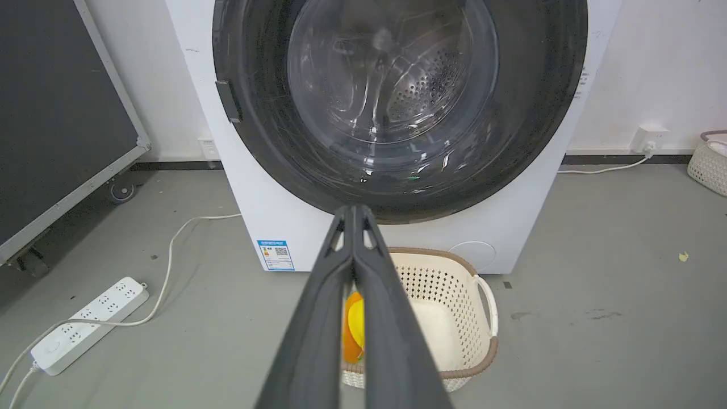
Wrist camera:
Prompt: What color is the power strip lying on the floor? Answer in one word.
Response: White

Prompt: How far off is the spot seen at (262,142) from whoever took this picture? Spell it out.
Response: Four hundred forty-three millimetres.

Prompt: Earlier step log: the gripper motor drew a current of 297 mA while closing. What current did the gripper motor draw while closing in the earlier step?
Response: The gripper motor drew 297 mA while closing.

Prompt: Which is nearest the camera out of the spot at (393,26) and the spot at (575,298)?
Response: The spot at (393,26).

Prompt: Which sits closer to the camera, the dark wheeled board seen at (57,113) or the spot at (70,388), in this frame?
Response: The spot at (70,388).

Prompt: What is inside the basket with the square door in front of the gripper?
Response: The basket has no door; it's open-topped.

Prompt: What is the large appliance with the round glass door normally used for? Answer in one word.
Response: Laundry

